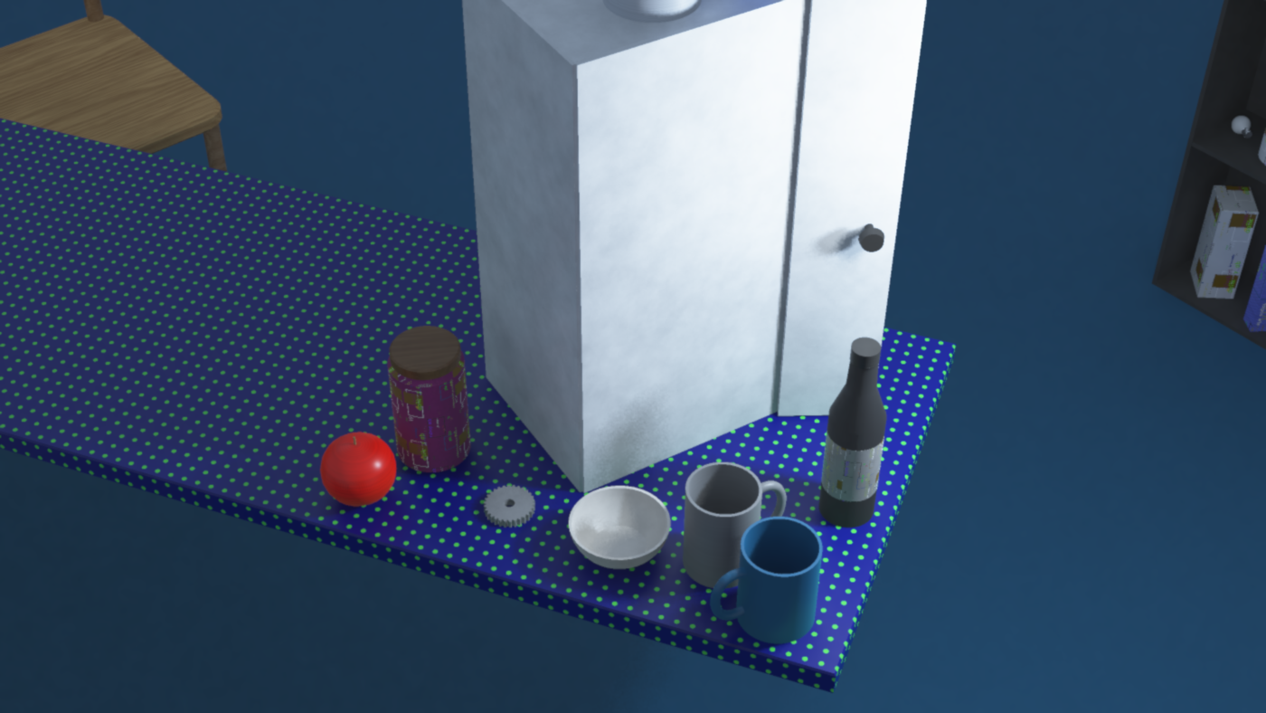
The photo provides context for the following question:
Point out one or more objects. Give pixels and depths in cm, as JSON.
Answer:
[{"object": "mug", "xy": [719, 532], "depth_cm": 178.0}, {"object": "bottle", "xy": [854, 442], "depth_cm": 181.9}]

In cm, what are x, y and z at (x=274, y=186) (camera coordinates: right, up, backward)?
(-48.0, 22.7, -236.7)

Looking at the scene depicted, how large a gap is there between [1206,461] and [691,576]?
1.42 meters

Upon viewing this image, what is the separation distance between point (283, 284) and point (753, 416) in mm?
625

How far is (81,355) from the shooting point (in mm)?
2106

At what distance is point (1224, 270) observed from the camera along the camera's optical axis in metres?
3.21

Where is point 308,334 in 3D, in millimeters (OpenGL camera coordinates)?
(-392, 27, -2138)

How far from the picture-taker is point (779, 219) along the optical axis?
1.85 meters

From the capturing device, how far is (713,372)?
193.7cm

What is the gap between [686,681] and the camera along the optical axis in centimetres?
258.8

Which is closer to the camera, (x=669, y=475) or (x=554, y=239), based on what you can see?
(x=554, y=239)

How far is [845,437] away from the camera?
1.82 meters

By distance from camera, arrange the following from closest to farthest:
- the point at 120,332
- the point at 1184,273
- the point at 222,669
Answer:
1. the point at 120,332
2. the point at 222,669
3. the point at 1184,273

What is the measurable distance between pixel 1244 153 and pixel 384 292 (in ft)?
5.38

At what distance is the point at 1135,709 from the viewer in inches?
100.59

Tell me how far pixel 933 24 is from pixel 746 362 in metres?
2.25

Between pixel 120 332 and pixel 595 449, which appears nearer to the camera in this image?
pixel 595 449

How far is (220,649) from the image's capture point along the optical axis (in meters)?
2.63
